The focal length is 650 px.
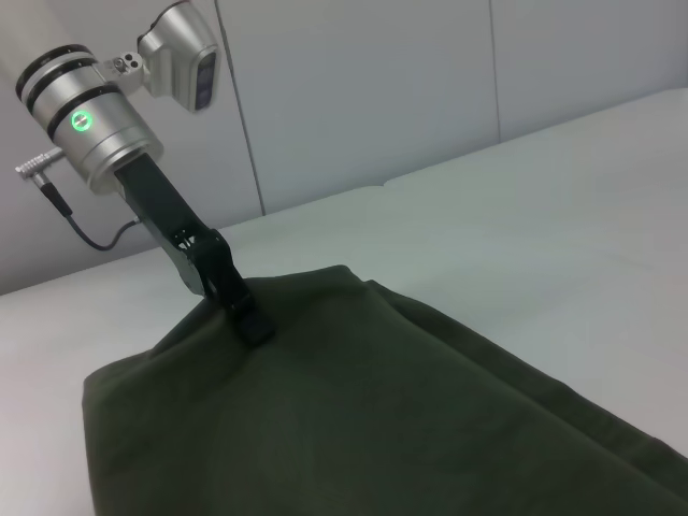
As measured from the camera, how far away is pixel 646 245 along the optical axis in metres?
0.542

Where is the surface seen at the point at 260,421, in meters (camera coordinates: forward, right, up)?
(0.391, -0.054, -0.097)

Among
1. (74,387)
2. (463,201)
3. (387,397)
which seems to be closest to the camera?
(387,397)

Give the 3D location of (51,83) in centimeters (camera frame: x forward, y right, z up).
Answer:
(39.6, -18.0, 10.7)

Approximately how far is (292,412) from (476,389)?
0.362ft

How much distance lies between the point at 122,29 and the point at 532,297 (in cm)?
52.3

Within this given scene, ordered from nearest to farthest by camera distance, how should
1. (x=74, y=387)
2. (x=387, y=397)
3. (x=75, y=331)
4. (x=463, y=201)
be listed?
(x=387, y=397) < (x=74, y=387) < (x=75, y=331) < (x=463, y=201)

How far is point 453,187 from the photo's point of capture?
0.794m

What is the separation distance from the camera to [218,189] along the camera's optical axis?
0.805m

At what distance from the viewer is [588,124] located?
97.6cm

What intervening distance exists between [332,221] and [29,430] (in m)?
0.401

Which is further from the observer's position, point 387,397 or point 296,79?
point 296,79

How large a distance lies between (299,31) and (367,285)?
41.2cm

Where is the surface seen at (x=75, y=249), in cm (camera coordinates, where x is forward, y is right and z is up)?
(75.1, -31.4, 1.2)

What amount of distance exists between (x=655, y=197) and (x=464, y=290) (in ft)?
0.837

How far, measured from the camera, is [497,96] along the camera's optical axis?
0.948m

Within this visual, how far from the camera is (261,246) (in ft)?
2.337

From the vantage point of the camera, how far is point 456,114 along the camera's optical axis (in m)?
0.927

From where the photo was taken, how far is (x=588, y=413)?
13.90 inches

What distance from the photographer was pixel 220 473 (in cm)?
35.6

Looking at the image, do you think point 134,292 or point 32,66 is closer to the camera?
point 32,66

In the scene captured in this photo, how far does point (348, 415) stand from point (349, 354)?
0.064 metres

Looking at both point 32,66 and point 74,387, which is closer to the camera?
point 32,66
